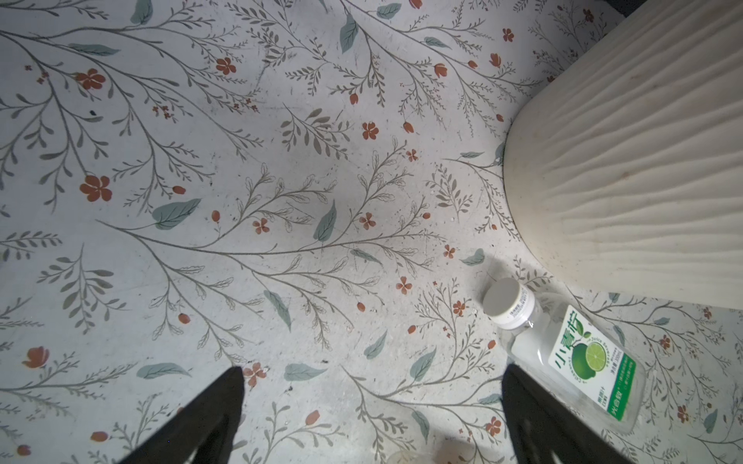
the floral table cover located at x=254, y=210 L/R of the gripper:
left
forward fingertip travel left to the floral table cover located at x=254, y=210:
13.2 centimeters
